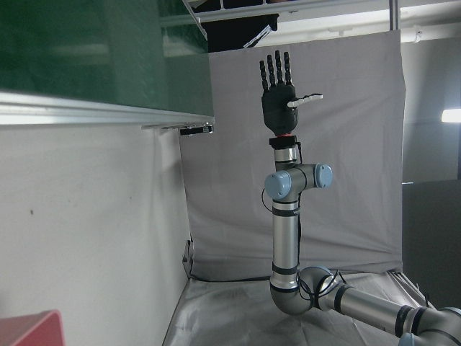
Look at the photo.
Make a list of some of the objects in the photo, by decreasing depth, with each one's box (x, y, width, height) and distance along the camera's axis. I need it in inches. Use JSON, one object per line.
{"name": "gray fabric curtain", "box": [180, 32, 225, 248], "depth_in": 56.7}
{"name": "red plastic object", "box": [0, 310, 65, 36], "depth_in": 14.2}

